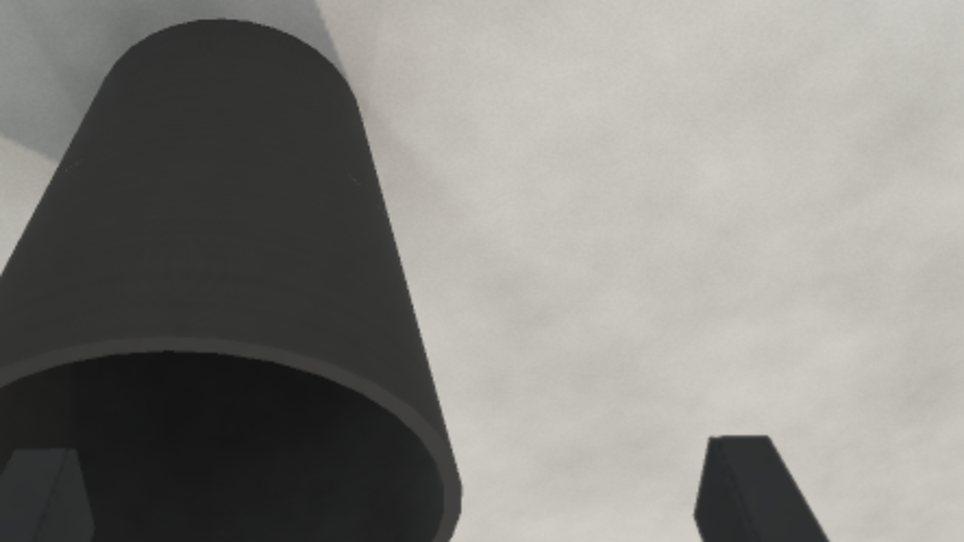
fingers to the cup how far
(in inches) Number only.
4.5
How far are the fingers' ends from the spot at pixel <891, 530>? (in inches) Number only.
13.6
